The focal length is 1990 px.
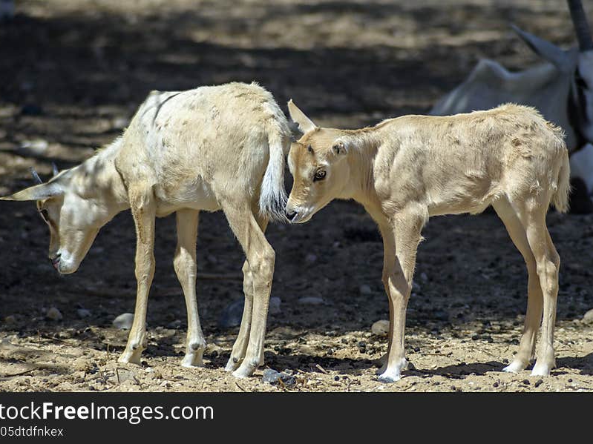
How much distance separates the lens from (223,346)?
16.0 meters

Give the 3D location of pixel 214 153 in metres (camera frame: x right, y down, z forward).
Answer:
(-0.57, -0.47, 13.75)

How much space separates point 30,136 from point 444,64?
809 cm

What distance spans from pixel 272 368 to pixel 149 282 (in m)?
1.18

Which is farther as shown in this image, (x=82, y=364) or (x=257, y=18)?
(x=257, y=18)

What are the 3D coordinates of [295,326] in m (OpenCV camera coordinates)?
(-0.01, 0.90, 17.05)

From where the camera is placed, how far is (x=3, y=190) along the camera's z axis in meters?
23.6

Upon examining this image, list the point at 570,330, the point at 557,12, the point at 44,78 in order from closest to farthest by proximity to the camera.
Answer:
1. the point at 570,330
2. the point at 44,78
3. the point at 557,12

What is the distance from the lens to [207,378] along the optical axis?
44.3ft

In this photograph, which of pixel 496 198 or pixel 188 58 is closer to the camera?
pixel 496 198

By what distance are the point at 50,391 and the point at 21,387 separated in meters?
0.35

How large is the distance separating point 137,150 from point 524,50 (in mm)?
18411

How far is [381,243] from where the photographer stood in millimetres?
21372

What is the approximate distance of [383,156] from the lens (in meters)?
13.5

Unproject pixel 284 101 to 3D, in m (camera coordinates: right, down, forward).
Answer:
(-0.17, -1.69, 28.00)

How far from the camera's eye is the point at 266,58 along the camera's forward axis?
31.2 metres

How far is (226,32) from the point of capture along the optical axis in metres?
33.5

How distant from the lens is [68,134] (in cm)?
2645

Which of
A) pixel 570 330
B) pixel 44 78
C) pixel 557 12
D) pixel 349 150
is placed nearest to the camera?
pixel 349 150

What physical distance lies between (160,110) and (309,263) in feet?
20.0

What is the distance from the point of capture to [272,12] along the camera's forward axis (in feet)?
115

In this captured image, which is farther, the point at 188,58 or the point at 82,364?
the point at 188,58

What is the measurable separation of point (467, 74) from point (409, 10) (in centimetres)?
536
